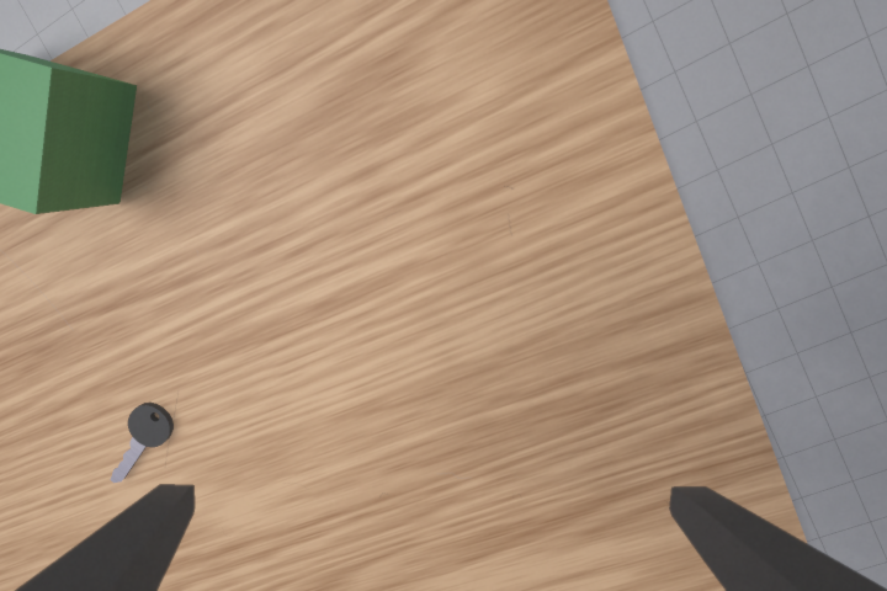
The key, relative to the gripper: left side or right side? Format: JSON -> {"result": "left"}
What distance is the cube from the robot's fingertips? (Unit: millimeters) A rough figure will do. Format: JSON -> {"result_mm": 162}
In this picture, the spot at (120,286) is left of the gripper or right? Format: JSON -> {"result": "left"}
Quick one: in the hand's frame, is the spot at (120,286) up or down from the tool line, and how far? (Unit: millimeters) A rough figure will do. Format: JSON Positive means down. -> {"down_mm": -28}
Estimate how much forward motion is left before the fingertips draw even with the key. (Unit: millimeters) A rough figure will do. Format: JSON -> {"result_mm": 112}
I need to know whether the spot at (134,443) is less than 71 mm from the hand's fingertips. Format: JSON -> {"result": false}
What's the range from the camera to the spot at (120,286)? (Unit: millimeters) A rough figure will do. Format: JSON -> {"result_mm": 237}
